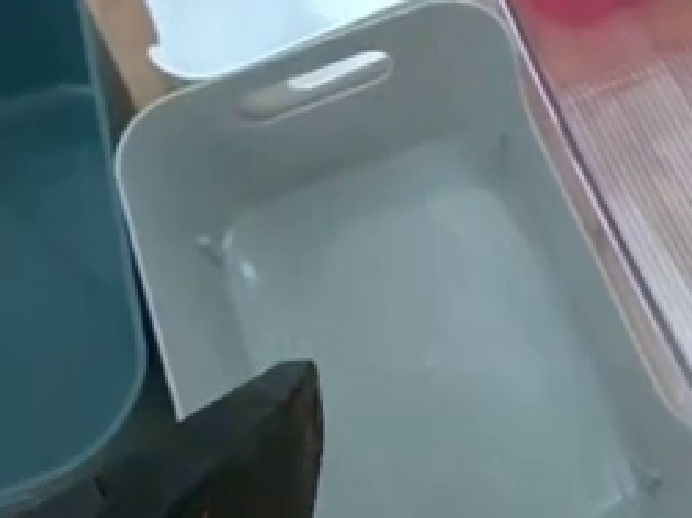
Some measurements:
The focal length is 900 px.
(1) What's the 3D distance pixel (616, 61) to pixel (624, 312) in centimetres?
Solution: 11.8 centimeters or so.
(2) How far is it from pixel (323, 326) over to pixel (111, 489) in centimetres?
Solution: That's roughly 27.6 centimeters.
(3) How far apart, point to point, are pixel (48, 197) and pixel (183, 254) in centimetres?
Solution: About 9.3 centimeters, straight-line.
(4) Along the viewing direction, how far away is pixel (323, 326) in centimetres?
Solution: It's roughly 35.3 centimeters from the lens.
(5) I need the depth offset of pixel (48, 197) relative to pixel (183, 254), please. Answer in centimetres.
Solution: Just about 6.2 centimeters.
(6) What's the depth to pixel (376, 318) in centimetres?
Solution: Its depth is about 35.0 centimeters.
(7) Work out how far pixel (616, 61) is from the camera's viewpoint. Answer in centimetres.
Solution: Its depth is about 37.1 centimeters.
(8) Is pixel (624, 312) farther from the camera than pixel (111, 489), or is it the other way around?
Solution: Pixel (624, 312) is the farther one.
